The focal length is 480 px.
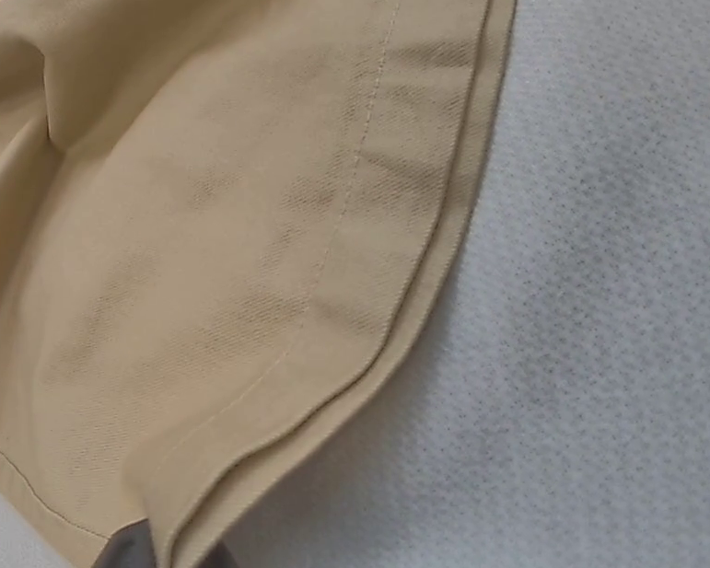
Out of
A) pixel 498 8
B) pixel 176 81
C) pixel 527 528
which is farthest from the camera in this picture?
pixel 176 81

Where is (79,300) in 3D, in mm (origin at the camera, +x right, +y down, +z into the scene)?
(-72, 5, 113)

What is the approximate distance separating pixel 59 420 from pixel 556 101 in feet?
0.444

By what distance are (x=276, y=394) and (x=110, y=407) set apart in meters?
0.048

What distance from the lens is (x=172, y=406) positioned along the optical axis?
0.099 m

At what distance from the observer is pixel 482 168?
0.292 ft

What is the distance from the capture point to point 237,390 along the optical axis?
9.4 cm

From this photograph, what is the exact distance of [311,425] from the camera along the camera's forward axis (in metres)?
0.082

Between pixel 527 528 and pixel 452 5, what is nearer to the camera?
pixel 527 528

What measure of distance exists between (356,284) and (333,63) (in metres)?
0.049

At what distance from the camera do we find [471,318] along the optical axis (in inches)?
3.24

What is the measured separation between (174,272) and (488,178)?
2.75 inches

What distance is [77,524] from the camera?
98 mm

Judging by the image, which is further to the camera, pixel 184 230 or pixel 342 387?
pixel 184 230

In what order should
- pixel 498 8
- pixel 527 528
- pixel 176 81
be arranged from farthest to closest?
pixel 176 81, pixel 498 8, pixel 527 528

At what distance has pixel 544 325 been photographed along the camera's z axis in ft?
0.253

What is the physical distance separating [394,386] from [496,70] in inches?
2.43

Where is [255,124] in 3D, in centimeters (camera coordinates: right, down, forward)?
(-2.1, -3.7, 10.6)

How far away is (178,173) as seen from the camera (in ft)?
0.363

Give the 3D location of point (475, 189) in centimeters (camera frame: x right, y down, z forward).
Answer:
(2.2, -1.7, 8.9)

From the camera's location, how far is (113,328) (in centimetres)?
10.8

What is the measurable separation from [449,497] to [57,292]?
0.375 ft
